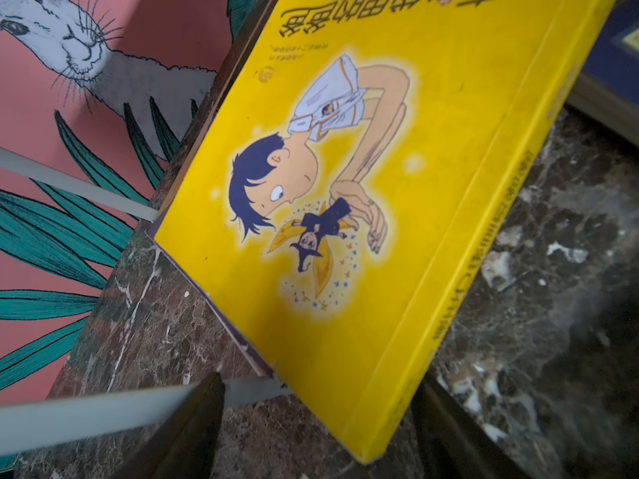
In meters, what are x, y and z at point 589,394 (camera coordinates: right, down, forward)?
(0.098, 0.052, 0.101)

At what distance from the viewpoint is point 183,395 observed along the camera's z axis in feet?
0.286

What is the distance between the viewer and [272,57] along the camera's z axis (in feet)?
0.521

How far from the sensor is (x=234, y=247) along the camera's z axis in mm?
134

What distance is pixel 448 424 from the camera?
0.071 metres

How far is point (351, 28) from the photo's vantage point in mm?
128

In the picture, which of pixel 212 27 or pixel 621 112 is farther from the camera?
pixel 212 27

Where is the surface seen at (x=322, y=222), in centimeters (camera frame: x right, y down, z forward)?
(0.1, -0.6, 10.9)

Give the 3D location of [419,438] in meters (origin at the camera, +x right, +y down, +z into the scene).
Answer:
(0.033, 0.061, 0.091)

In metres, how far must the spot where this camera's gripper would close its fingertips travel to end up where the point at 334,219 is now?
0.057

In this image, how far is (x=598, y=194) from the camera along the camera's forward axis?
0.113 m

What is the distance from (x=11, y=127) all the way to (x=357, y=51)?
0.351 meters

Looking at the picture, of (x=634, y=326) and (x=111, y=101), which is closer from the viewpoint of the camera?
(x=634, y=326)

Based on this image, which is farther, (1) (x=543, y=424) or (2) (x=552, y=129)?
(2) (x=552, y=129)

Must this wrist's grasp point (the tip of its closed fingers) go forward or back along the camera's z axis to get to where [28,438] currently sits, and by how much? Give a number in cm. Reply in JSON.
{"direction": "back", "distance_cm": 3.6}

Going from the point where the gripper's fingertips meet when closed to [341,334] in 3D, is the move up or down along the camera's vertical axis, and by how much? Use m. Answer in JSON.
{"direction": "up", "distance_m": 0.018}

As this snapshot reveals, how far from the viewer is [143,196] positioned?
1.179 ft

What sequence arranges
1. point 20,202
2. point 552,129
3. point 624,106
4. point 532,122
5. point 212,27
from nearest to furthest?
point 532,122 < point 624,106 < point 552,129 < point 20,202 < point 212,27

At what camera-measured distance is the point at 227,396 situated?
103 millimetres

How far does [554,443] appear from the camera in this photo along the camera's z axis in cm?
10.3

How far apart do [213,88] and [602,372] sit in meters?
0.408

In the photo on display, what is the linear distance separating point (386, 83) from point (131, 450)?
0.326m

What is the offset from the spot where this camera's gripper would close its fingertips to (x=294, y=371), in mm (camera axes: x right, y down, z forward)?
(-6, -4, 2)

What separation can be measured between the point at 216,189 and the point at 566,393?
182mm

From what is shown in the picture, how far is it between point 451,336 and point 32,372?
507mm

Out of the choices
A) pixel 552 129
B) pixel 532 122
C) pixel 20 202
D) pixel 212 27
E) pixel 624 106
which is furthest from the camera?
pixel 212 27

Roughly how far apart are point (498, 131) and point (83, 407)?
0.134 meters
